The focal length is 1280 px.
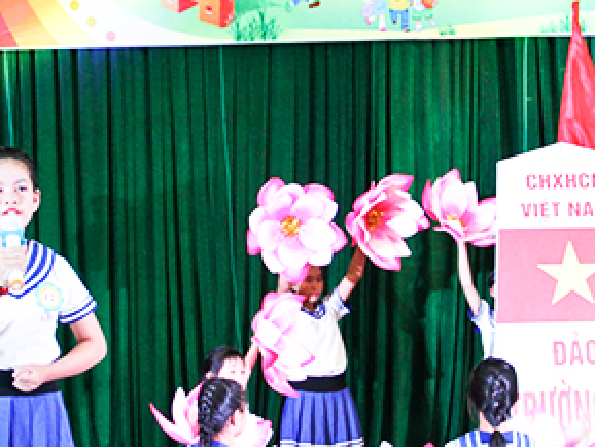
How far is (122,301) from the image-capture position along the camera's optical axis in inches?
211

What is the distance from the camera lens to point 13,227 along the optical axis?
8.63 ft

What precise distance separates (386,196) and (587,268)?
33.4 inches

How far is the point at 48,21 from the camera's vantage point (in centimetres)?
525

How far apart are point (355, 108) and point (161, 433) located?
1571 millimetres

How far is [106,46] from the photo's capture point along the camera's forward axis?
525cm

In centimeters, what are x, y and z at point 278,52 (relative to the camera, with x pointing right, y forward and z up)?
(-7, 545, 72)

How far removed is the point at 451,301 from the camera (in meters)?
5.32

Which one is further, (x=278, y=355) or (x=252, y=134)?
(x=252, y=134)

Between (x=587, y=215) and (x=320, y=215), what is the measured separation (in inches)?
38.0

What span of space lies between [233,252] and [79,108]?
876 mm

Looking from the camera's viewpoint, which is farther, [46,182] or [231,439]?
[46,182]

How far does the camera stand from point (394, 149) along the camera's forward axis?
537 centimetres

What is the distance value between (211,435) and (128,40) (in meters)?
2.12

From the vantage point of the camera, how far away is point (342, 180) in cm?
540

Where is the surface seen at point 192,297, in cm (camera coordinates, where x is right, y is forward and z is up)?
(-43, 535, -31)

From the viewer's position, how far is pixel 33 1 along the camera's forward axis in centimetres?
526

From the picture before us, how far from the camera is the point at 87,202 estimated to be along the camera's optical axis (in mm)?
5402

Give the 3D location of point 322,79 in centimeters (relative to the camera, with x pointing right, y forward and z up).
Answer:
(11, 543, 61)

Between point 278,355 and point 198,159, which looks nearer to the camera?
point 278,355

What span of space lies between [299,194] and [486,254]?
1.08m
